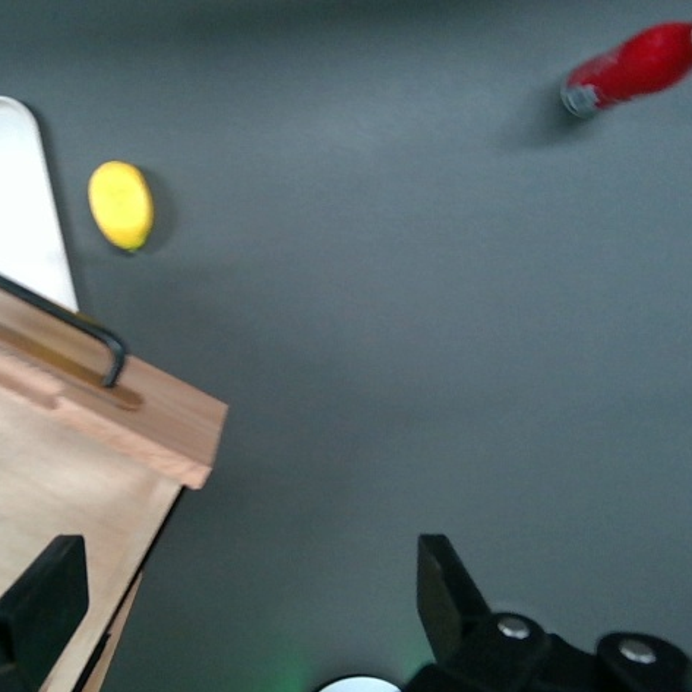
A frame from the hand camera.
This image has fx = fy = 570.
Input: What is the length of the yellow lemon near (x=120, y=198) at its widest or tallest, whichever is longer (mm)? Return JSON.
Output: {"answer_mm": 86}
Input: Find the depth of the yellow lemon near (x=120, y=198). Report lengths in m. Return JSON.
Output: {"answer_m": 0.534}
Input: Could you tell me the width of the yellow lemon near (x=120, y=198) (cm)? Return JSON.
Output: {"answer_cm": 5.7}
